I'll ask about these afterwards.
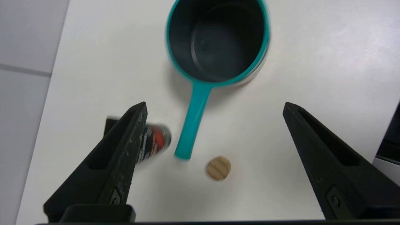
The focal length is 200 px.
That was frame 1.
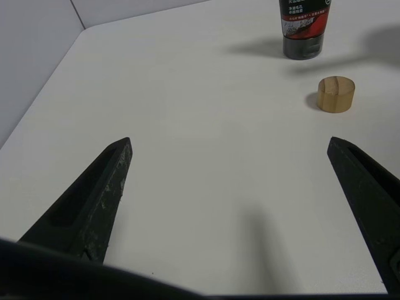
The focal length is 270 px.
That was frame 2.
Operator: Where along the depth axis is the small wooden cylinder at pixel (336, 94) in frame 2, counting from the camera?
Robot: I'd say 23.8 centimetres.
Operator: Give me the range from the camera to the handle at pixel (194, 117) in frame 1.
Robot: Approximately 22.7 centimetres.
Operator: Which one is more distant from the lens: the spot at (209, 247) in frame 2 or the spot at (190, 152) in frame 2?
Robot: The spot at (190, 152) in frame 2, it's more distant.
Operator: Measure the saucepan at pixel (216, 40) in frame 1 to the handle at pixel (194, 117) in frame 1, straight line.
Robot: About 12.1 centimetres, straight-line.
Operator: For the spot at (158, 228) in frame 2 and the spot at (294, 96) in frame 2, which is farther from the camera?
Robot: That's the spot at (294, 96) in frame 2.
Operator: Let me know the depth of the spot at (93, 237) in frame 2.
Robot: The spot at (93, 237) in frame 2 sits about 7.8 centimetres away.
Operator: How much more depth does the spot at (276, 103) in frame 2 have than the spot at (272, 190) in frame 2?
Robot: The gap is 6.8 centimetres.
